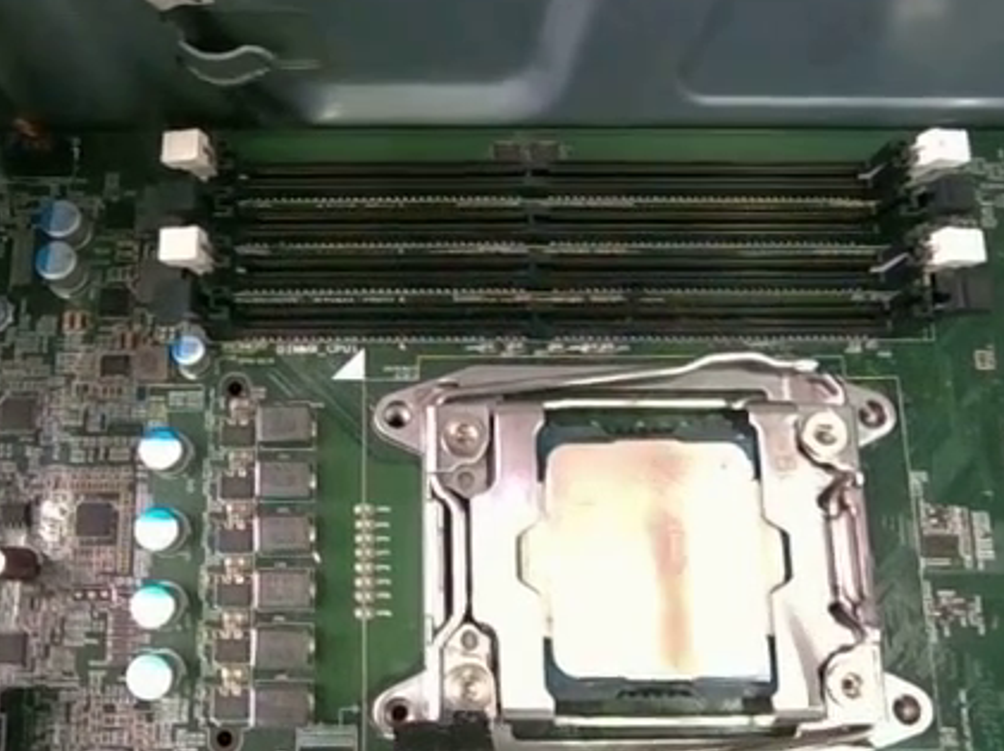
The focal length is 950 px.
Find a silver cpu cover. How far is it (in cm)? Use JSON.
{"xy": [652, 599], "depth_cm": 17.1}
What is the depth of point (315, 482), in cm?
18.2
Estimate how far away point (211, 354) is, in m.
0.187
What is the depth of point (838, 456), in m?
0.180
